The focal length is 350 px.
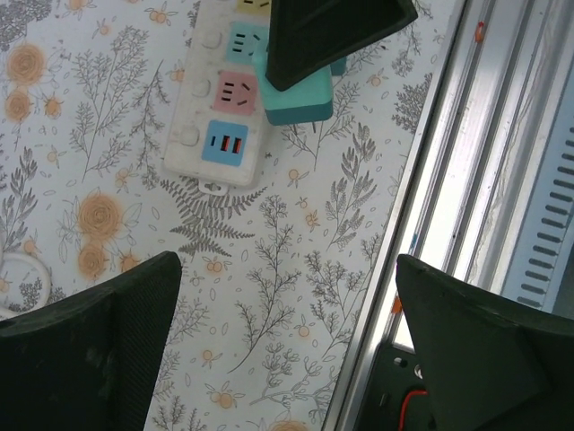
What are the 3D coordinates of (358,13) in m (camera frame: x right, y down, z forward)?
(0.033, -0.089, 0.154)

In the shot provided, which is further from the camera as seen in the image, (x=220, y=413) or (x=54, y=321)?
(x=220, y=413)

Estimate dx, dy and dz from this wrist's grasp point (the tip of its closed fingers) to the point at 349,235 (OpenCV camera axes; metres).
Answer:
(0.055, -0.002, 0.152)

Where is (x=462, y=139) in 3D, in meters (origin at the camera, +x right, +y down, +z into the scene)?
(0.150, -0.064, 0.293)

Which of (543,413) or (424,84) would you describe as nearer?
(543,413)

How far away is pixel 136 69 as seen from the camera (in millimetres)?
332

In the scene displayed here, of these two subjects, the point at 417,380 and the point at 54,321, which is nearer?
the point at 54,321

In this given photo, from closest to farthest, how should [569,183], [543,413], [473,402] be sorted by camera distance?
[543,413], [473,402], [569,183]

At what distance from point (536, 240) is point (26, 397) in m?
0.333

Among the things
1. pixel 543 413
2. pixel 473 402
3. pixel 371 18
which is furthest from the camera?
pixel 371 18

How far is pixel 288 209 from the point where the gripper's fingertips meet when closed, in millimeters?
161

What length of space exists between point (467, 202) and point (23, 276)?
0.414 metres

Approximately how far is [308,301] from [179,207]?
14.3 centimetres

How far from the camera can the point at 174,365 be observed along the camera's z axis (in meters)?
0.316

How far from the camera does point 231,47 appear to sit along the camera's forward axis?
0.289 meters

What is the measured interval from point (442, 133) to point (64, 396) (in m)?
0.306

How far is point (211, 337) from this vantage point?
12.32 inches

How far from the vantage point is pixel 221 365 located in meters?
0.311

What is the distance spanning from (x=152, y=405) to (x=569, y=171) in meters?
0.409

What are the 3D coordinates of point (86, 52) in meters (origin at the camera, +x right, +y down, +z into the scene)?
(-0.192, -0.159, 0.339)

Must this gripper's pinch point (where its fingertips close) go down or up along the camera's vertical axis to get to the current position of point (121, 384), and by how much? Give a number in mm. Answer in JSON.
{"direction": "down", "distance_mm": 28}

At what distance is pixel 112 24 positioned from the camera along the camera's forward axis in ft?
1.104

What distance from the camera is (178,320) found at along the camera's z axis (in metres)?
0.317

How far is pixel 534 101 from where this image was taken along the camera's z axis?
0.941 ft

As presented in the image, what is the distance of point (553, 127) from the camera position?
0.930 ft

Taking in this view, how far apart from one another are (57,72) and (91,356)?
358mm

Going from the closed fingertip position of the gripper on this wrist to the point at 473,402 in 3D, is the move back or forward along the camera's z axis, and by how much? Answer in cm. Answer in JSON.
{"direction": "back", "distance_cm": 6.3}
